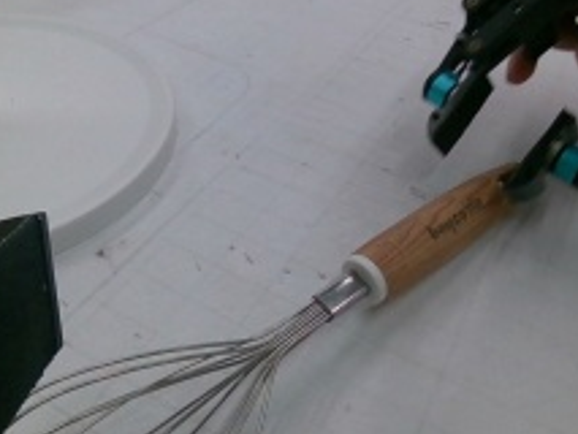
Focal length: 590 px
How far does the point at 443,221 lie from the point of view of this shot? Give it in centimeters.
About 23.7 centimeters.

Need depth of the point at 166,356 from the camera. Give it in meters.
The camera is 0.205 meters from the point at 166,356.

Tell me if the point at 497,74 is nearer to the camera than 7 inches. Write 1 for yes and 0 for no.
0

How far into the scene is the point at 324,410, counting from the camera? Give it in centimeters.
Maybe 19.5 centimeters.

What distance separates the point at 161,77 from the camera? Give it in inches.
Roughly 12.6 inches.

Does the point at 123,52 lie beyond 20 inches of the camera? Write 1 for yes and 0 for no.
0

